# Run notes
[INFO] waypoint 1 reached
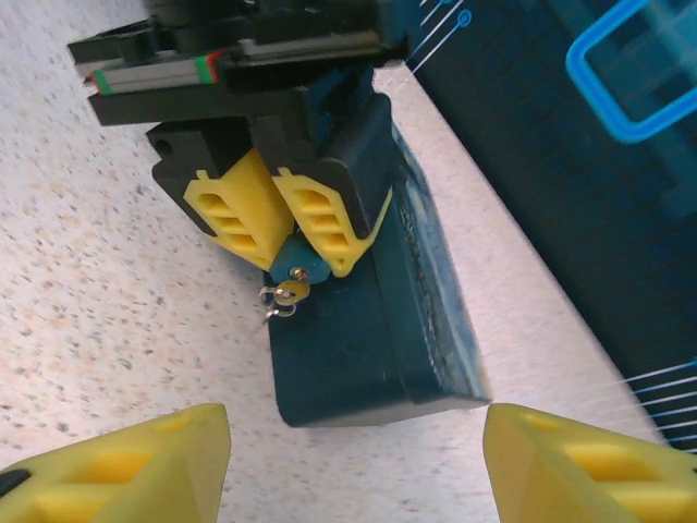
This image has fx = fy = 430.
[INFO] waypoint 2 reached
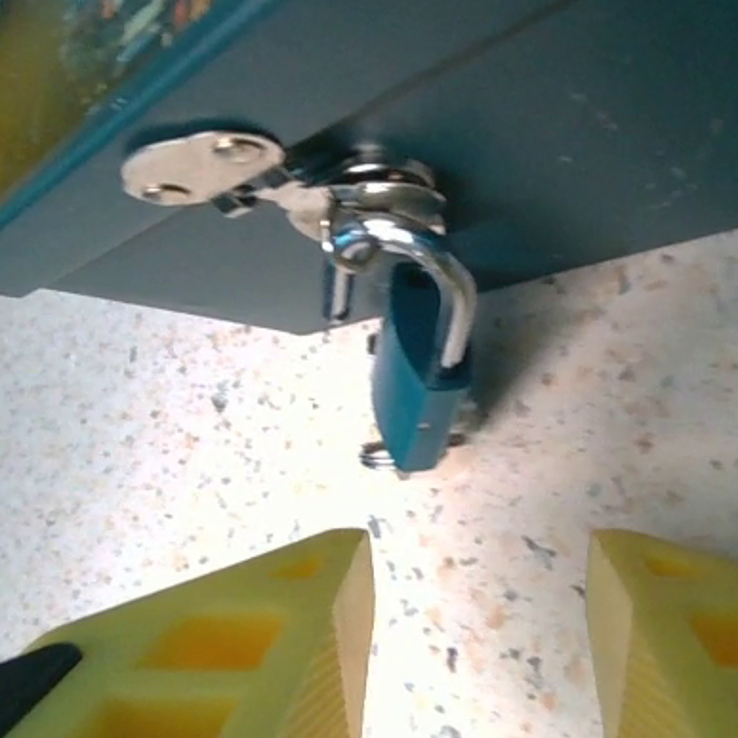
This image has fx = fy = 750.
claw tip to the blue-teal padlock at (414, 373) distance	26 mm
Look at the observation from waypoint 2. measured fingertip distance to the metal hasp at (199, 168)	58 mm
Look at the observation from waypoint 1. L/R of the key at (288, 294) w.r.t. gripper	left
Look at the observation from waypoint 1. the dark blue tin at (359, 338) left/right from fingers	right 2 mm
